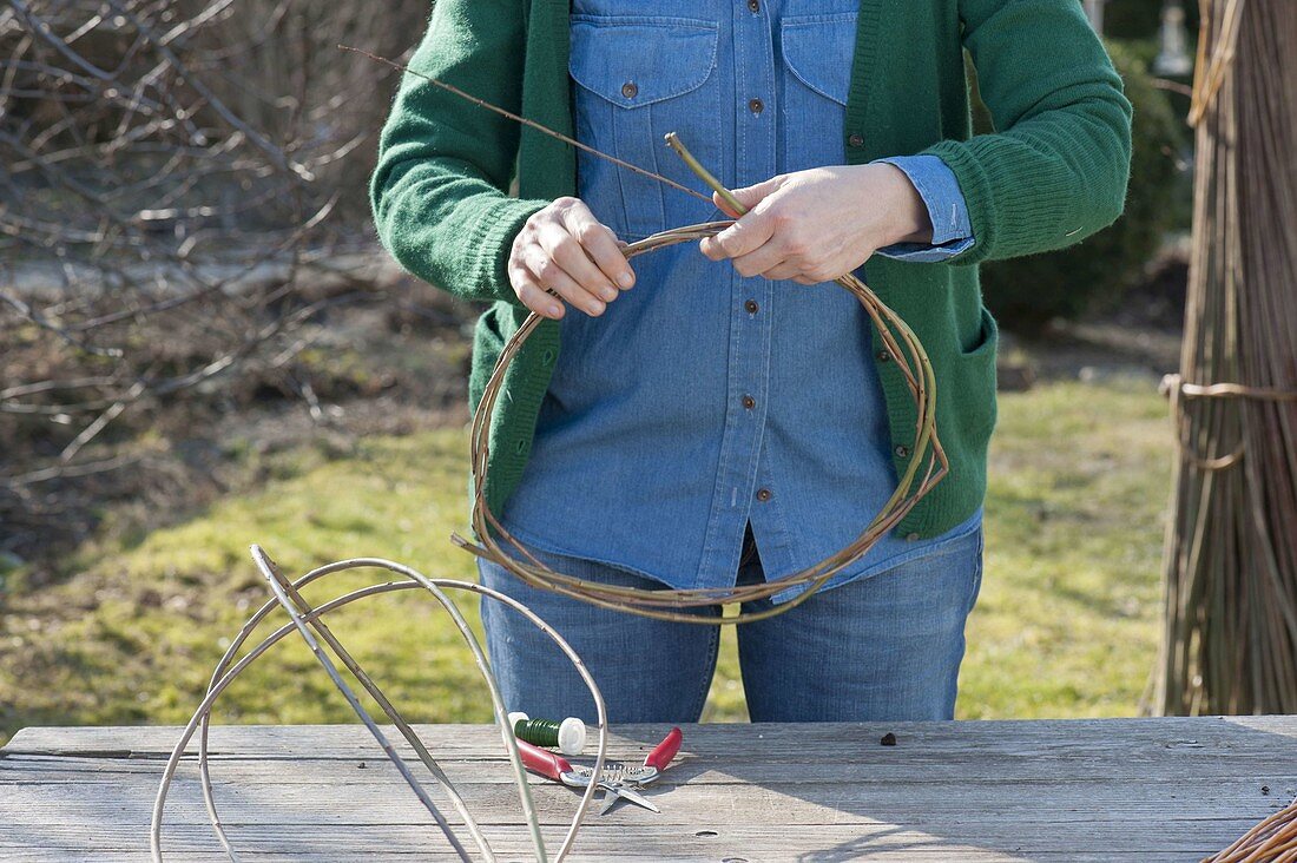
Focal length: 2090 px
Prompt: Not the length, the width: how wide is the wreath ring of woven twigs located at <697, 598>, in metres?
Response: 0.368 metres

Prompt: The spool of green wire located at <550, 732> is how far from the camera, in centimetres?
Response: 161.0 centimetres

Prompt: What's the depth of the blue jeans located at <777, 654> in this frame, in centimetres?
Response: 172.4 centimetres

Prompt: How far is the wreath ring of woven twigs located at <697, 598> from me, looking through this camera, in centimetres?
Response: 156.6 centimetres

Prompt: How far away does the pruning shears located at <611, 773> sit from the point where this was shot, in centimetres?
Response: 156.5 centimetres

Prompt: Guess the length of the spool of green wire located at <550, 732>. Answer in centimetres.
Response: 5.9 centimetres

